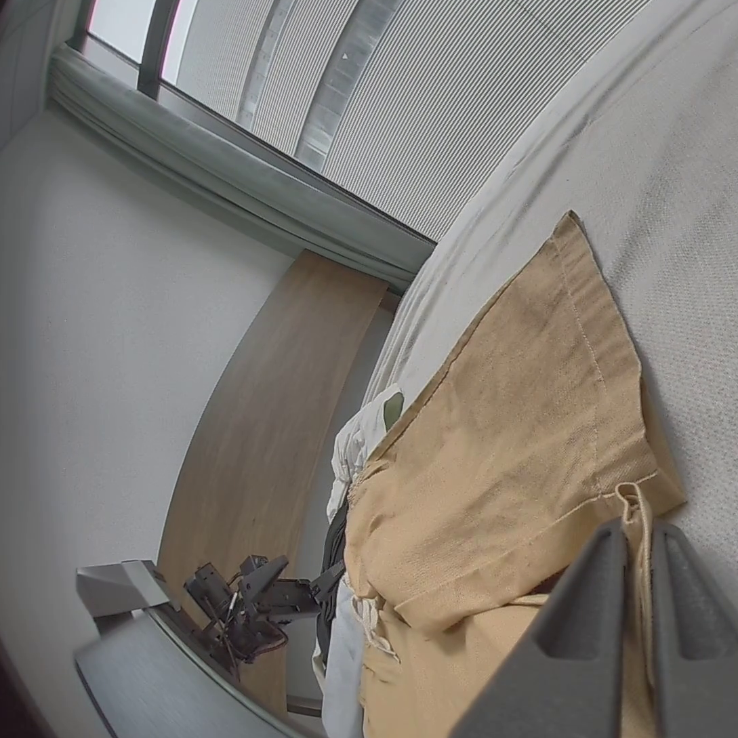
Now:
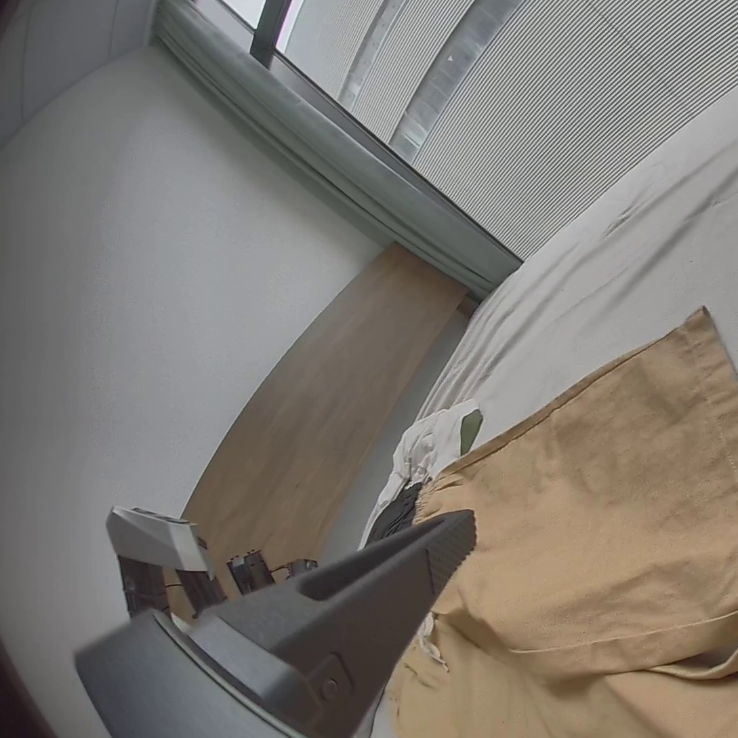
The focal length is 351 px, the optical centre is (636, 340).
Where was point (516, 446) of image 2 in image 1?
[426, 412]
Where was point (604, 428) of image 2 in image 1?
[488, 360]
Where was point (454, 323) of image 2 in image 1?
[379, 320]
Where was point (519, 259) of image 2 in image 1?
[434, 242]
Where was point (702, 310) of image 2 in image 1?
[568, 214]
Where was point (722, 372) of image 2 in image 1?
[583, 262]
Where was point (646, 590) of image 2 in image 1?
[498, 504]
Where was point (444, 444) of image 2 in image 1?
[372, 435]
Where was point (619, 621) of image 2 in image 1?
[478, 548]
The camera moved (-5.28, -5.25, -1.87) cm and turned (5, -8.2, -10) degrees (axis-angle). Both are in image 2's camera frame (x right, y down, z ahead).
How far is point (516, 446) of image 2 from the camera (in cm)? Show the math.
In image 1: (426, 412)
Lens distortion: too large to triangulate
Depth by eye ≈ 39.3 cm
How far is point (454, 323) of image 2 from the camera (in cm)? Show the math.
In image 1: (379, 320)
Lens distortion: too large to triangulate
Depth by eye ≈ 138.7 cm
